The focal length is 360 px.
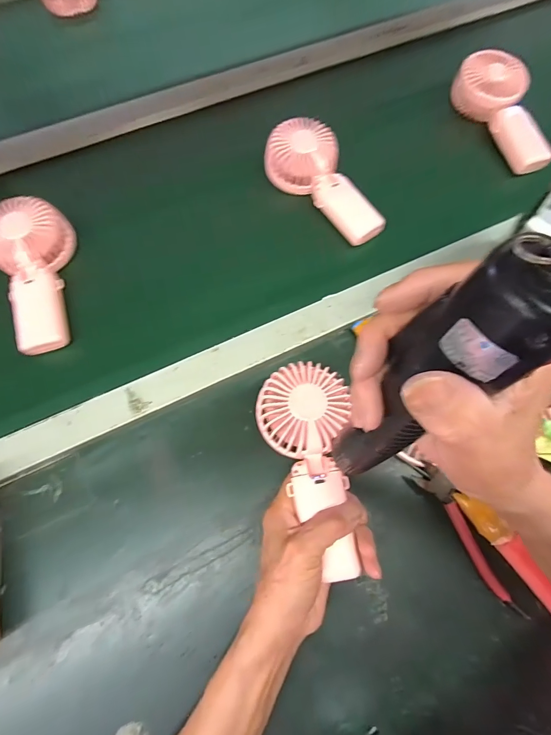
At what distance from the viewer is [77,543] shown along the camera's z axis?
33.2 centimetres

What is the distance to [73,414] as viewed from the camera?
365 millimetres

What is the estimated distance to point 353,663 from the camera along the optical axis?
12.14 inches

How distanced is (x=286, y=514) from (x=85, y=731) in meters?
0.23

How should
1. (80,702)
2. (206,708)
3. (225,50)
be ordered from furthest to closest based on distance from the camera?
1. (225,50)
2. (80,702)
3. (206,708)

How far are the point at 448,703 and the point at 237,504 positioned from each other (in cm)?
24.0

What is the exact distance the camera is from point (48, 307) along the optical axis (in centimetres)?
39.3

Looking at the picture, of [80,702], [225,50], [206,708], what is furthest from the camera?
[225,50]

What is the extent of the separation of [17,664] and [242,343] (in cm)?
33.9

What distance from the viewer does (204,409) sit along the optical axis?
0.37 m

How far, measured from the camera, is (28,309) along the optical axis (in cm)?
38.4

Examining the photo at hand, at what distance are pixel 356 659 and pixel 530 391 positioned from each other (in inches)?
11.43

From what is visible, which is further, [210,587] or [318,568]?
[210,587]

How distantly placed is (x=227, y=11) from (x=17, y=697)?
1005 mm

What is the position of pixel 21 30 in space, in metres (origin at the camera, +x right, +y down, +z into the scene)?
(-0.398, -0.527, 0.564)

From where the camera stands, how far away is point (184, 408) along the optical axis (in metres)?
0.37

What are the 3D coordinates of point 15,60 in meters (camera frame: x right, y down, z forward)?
(-0.411, -0.485, 0.569)

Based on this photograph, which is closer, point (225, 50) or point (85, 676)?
point (85, 676)

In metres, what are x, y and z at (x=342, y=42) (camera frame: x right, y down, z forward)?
(0.105, -0.510, 0.567)

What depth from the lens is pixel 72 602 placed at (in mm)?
316

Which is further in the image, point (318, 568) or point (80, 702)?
point (80, 702)

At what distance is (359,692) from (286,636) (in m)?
0.11

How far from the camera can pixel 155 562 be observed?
32.8 cm
